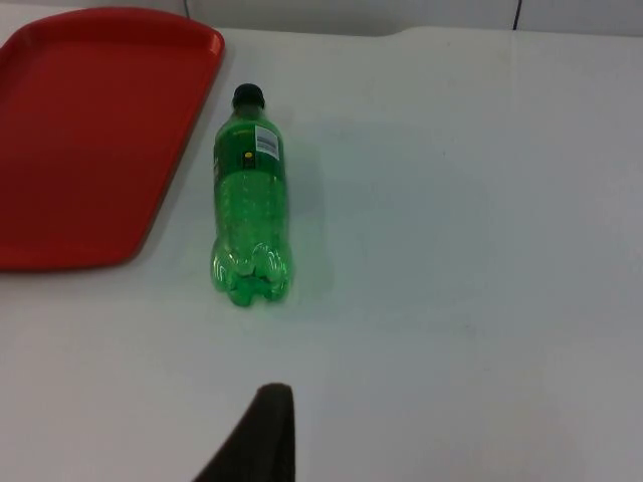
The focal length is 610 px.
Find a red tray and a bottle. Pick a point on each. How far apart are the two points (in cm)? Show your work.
Red tray: pixel (105, 85), depth ≈ 67.2 cm
Bottle: pixel (251, 263), depth ≈ 46.4 cm
Difference across the image ≈ 26.4 cm
Depth difference = 67.2 − 46.4 = 20.8 cm
Distance = √(difference across the image² + depth difference²) = √(26.4² + 20.8²) = 33.6 cm
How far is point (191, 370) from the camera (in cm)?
44.2
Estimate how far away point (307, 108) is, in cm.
63.6
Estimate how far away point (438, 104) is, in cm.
63.0
